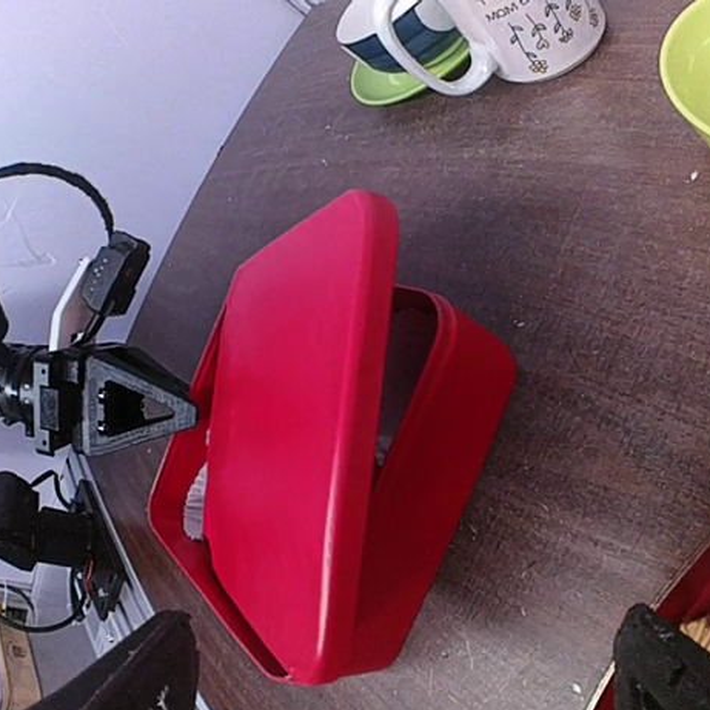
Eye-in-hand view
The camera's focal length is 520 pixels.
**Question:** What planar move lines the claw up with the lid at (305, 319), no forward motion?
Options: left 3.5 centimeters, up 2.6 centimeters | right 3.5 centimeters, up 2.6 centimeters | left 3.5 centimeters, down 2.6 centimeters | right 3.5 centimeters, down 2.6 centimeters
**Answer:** left 3.5 centimeters, up 2.6 centimeters

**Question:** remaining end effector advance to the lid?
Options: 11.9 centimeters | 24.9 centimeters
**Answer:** 11.9 centimeters

